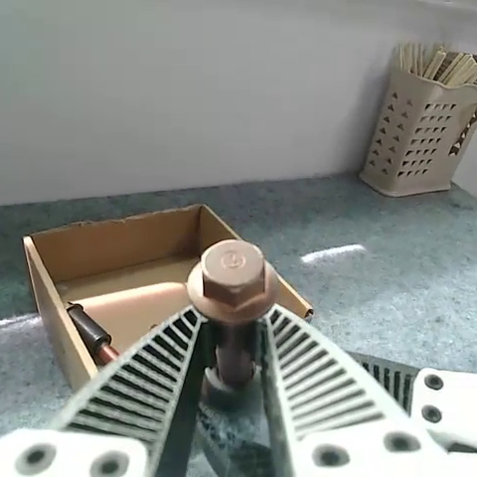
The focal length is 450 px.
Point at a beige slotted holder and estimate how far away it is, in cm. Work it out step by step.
Pixel: (423, 120)
Opposite edges: (408, 195), (441, 85)
Size in pixels = sqrt((441 - 408)^2 + (195 - 85)^2) = 115 px
Real size: about 15.5 cm
Depth = focal length * real size / size in pixels = 450 * 15.5 / 115 = 60.7 cm
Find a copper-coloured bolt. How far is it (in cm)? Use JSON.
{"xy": [230, 283], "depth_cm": 10.2}
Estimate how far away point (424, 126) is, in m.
0.586
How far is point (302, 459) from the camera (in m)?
0.071
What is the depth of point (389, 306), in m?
0.415
